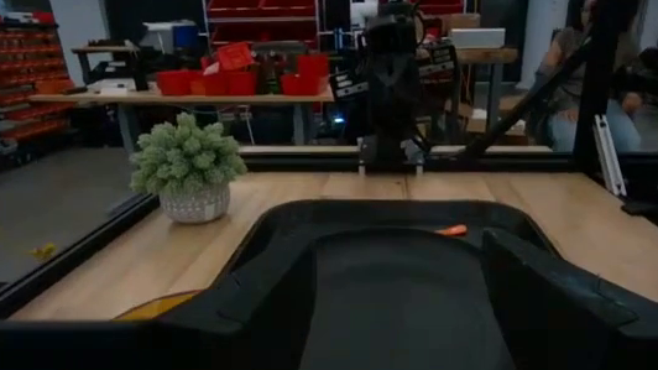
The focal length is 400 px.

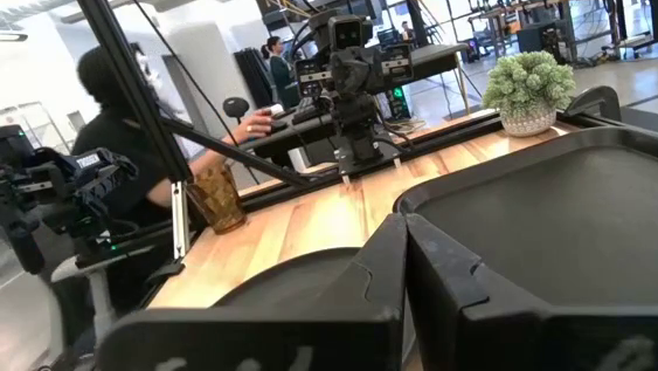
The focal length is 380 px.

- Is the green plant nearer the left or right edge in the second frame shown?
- Right.
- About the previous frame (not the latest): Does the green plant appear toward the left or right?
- Left.
